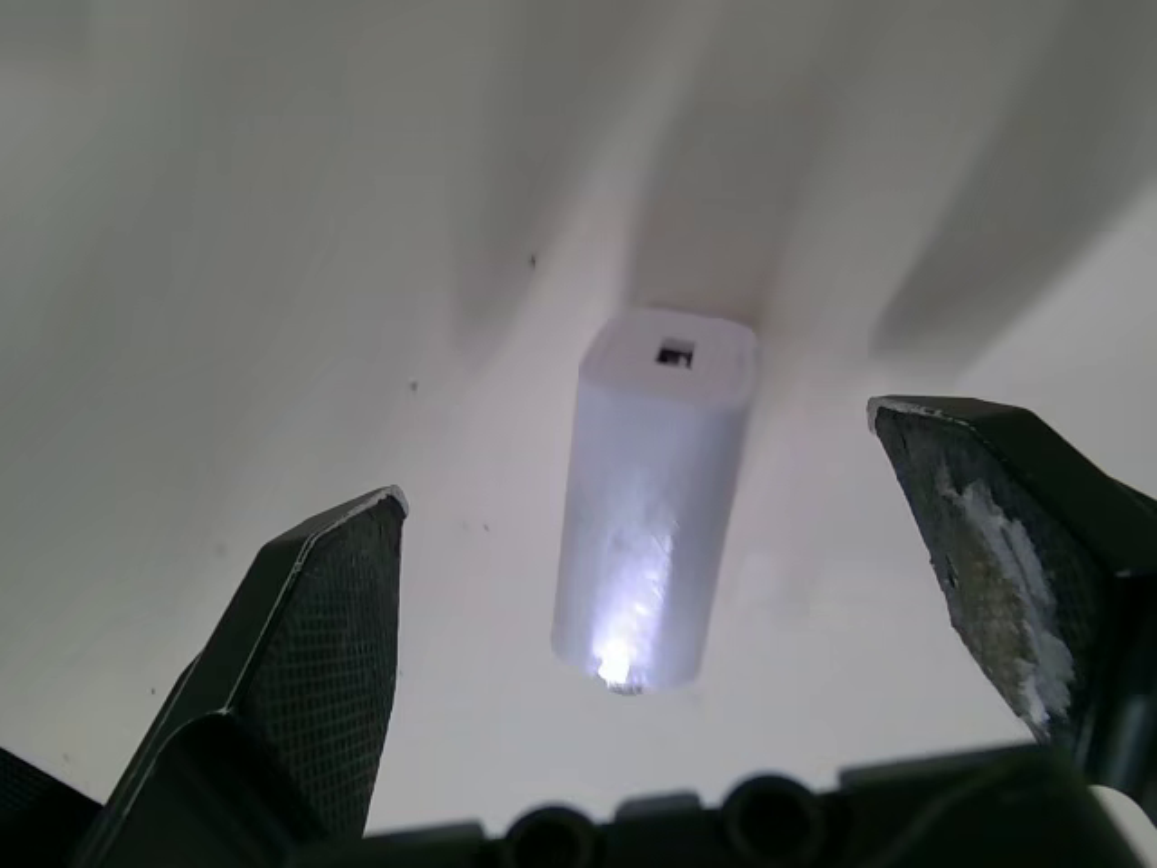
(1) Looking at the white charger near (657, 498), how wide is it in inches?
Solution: 0.9
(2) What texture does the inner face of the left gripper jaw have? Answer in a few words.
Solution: A fine grid pattern
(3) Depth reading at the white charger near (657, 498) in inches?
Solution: 3.6
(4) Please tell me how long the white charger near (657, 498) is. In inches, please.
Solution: 2.2
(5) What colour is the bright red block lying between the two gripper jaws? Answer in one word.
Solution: White
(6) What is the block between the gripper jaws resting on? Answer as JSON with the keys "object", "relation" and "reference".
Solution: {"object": "block", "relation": "on", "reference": "pale flat surface"}
